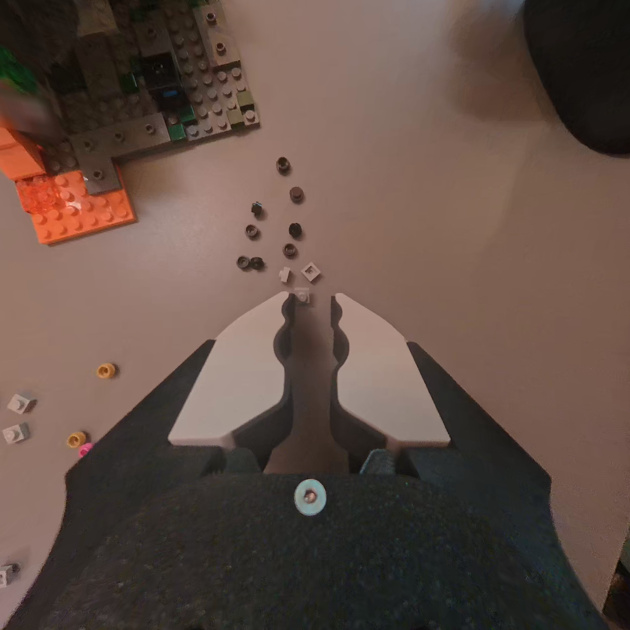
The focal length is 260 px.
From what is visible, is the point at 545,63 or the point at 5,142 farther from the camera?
the point at 545,63

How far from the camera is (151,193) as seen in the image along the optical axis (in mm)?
146

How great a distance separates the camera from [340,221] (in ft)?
0.50

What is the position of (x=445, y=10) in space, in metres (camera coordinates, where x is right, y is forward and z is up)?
(0.078, 0.158, 0.182)

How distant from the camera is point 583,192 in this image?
0.533 feet

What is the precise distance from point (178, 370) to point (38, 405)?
124mm

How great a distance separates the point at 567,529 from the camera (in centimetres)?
15.8

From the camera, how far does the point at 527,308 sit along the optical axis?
15.9cm

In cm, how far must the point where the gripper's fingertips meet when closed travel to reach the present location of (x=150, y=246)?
9.4

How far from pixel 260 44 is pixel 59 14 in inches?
3.95

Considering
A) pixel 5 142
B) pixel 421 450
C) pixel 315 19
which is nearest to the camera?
pixel 421 450

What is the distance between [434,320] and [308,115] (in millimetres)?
140

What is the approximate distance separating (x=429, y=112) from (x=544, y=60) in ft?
0.24

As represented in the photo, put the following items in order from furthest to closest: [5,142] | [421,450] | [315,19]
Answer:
[315,19] → [5,142] → [421,450]

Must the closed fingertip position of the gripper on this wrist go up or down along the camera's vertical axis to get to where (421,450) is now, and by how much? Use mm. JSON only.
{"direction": "down", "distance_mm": 41}

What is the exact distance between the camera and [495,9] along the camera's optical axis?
0.526 feet

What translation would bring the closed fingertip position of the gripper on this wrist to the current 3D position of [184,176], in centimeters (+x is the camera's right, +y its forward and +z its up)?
(-7.1, 0.4, 6.8)

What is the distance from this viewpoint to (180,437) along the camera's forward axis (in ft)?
0.20

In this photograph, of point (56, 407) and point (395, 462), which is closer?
point (395, 462)

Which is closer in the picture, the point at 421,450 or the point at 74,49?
the point at 421,450

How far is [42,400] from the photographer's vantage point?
0.14 meters

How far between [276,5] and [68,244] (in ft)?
0.59

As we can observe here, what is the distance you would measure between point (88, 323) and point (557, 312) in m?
0.27

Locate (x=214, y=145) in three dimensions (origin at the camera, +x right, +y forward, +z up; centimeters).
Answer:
(-5.7, 14.9, 9.6)

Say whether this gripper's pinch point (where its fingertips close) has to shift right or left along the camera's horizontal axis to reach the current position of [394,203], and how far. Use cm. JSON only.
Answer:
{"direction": "right", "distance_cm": 4.8}

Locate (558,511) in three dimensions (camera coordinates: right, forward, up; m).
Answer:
(0.145, 0.157, -0.117)

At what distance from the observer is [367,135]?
0.508ft
